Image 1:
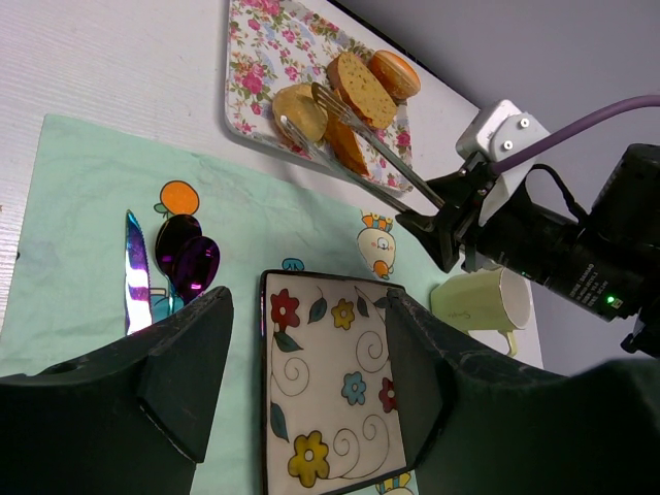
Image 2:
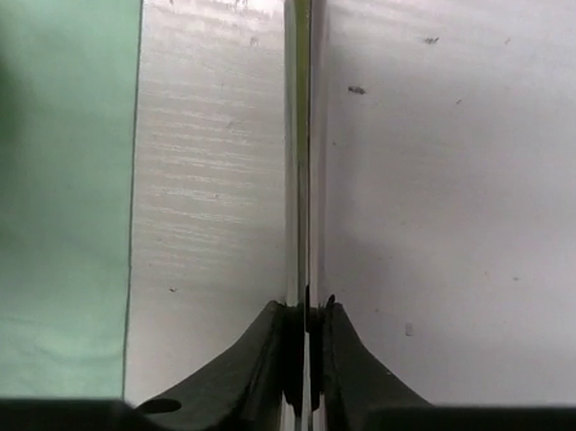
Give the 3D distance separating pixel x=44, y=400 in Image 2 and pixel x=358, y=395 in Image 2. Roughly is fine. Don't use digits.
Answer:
five centimetres
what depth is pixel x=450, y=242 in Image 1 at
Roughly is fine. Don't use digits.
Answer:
thirty-three centimetres
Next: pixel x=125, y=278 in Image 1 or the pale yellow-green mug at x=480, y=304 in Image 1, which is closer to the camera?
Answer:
pixel x=125, y=278 in Image 1
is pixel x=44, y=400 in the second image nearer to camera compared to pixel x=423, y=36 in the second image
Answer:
yes
